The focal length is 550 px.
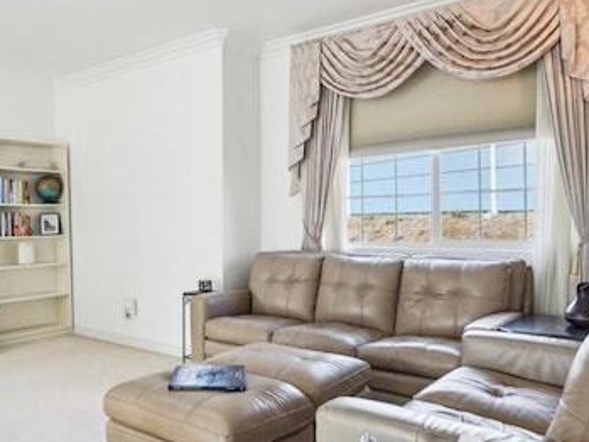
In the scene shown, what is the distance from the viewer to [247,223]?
4487 mm

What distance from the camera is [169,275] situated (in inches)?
179

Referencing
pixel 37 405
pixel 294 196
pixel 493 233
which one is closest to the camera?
pixel 37 405

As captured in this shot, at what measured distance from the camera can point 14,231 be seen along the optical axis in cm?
474

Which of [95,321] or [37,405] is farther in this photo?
[95,321]

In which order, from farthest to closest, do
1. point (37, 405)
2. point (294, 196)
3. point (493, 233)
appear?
point (294, 196), point (493, 233), point (37, 405)

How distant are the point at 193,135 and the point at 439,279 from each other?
2.22m

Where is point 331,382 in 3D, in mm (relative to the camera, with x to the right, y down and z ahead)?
(148, 690, 2360)

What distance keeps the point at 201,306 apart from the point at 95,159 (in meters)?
2.21

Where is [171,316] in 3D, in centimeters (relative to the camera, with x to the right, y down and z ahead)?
(-105, 81, 450)

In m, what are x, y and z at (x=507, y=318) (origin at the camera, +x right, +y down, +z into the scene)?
(1.09, 0.51, 3.03)

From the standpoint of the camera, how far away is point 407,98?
4005 mm

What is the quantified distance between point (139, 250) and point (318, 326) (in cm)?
203

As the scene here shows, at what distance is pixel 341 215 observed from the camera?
4.26 meters

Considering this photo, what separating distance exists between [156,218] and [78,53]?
5.24 feet

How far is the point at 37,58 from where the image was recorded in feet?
15.4

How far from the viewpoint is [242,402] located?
196 cm

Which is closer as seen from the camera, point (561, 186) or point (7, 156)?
point (561, 186)

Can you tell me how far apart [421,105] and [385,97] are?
10.6 inches

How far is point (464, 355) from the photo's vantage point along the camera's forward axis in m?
2.58

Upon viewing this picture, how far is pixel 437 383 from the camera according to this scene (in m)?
2.20

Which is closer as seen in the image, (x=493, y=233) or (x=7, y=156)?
(x=493, y=233)

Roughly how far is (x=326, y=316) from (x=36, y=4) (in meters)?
2.87
